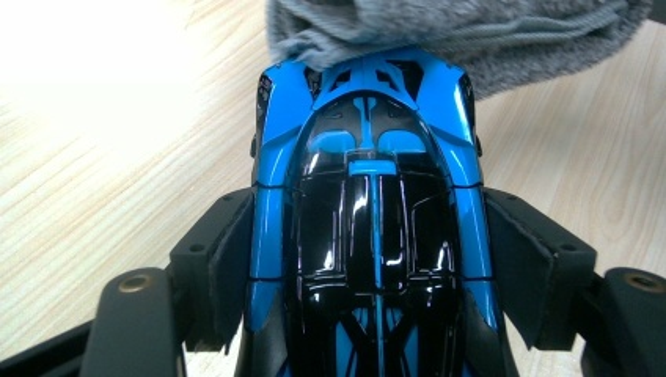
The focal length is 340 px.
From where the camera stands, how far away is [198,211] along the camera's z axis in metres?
0.195

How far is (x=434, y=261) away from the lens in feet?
0.258

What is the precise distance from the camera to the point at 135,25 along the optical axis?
10.68 inches

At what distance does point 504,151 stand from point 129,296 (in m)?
0.234

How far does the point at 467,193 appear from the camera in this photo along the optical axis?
8.5 centimetres

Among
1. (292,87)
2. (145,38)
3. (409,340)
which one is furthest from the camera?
(145,38)

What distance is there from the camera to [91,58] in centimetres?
25.0

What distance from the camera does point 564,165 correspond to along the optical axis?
227 millimetres

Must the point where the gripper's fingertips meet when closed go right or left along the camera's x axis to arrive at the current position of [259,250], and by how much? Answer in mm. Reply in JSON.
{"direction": "left", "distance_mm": 27}

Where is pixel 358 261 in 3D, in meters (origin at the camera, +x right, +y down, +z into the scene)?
(0.006, 0.017, 0.078)

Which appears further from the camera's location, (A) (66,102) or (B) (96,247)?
(A) (66,102)

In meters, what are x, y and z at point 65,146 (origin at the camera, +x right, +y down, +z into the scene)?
(-0.167, -0.026, 0.210)

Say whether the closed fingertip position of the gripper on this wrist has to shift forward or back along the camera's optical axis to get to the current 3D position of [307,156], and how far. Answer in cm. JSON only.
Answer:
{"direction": "back", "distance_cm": 2.6}

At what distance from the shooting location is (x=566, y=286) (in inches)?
2.48

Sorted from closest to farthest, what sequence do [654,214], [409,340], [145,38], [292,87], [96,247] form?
[409,340] → [292,87] → [96,247] → [654,214] → [145,38]

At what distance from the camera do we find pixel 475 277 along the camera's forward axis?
3.15 inches

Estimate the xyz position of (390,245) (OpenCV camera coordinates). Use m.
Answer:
(0.013, 0.013, 0.079)

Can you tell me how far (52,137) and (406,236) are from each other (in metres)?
0.240

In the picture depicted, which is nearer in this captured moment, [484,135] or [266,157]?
[266,157]

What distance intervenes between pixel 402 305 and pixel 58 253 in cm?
19.0

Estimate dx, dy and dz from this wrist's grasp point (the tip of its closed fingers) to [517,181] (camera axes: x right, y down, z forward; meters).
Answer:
(0.109, -0.012, 0.105)

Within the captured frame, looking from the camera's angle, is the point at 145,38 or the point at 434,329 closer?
the point at 434,329

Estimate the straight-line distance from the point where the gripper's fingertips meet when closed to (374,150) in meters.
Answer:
0.032

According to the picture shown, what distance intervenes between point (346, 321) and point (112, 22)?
0.312 metres

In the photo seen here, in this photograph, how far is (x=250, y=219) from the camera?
0.083 m

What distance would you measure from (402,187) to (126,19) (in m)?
0.300

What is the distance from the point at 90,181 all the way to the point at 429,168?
0.203 m
